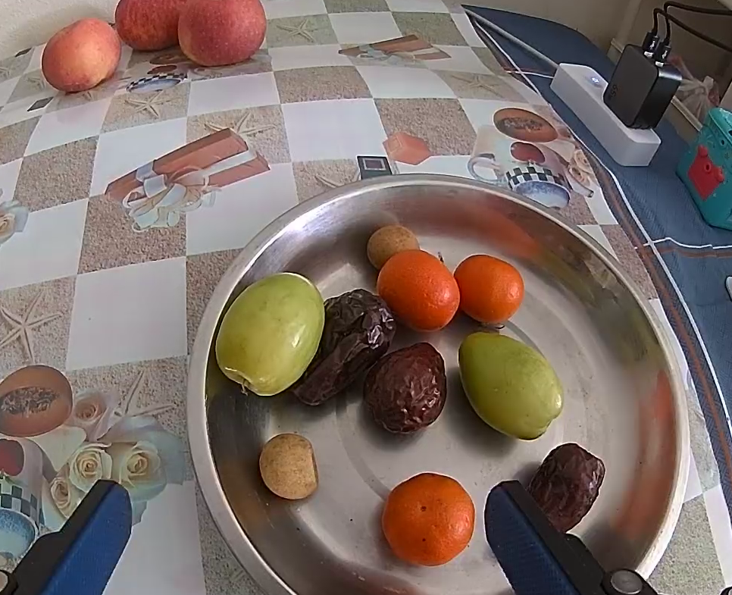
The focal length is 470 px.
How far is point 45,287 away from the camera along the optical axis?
222mm

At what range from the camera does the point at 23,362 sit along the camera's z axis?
19.5 cm

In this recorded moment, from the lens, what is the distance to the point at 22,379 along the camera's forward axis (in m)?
0.190

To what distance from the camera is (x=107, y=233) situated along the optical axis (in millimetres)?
246

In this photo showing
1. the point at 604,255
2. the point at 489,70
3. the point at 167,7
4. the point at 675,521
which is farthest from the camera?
the point at 489,70

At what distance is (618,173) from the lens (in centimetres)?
32.9

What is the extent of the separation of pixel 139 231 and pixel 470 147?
224 mm

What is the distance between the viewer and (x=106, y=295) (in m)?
0.223

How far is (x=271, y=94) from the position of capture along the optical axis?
0.318 m

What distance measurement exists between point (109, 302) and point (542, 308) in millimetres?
236

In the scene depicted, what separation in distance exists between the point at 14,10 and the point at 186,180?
1.313 feet

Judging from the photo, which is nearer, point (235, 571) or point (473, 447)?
point (235, 571)

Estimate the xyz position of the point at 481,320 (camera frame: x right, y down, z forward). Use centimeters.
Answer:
(5.7, 1.0, 22.4)

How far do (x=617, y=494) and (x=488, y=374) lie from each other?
0.095 metres

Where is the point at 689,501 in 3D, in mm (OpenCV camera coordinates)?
(187, 104, 196)

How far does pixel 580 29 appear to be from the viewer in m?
0.536

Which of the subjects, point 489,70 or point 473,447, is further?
point 489,70
